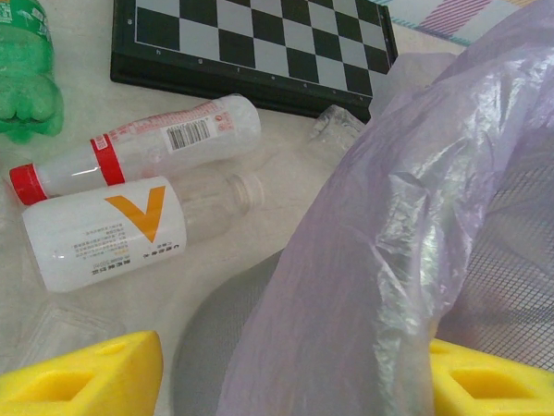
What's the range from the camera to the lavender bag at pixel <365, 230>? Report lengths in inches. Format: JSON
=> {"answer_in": 2.7}
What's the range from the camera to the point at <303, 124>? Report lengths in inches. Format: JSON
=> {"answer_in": 17.4}
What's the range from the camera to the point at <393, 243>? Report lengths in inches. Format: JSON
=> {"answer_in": 2.5}
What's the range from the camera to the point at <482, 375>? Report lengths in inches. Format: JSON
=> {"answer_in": 2.8}
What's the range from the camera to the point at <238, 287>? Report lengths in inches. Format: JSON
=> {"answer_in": 13.2}
